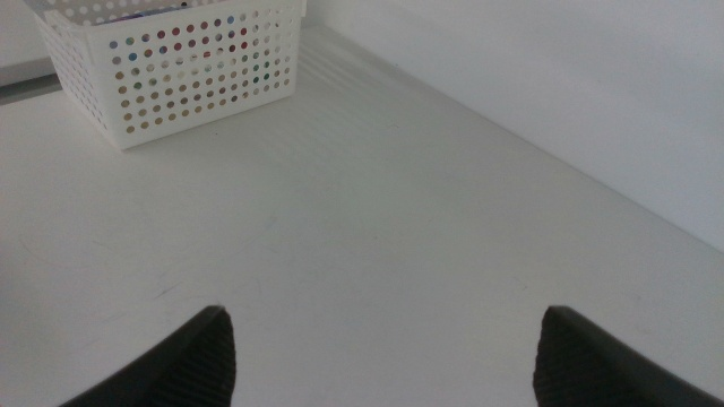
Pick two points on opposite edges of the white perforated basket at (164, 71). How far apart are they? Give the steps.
True span ≈ 27.0 cm
Edge pixels: (58, 74), (295, 74)
Span in the image = 295 − 58 = 237 px
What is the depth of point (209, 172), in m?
0.55
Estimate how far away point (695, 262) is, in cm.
53.0
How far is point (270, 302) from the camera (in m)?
0.43
